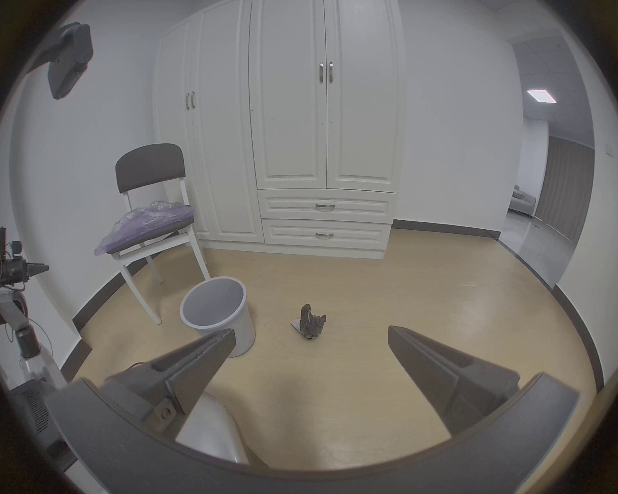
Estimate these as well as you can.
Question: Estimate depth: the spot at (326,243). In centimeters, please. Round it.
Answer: 105

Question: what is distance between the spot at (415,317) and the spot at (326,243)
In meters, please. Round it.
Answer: 0.65

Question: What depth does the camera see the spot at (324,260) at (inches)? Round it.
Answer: 43

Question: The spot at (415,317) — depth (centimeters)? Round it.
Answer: 66

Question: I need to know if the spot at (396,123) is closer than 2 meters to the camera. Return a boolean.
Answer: true

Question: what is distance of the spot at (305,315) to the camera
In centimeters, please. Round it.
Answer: 53

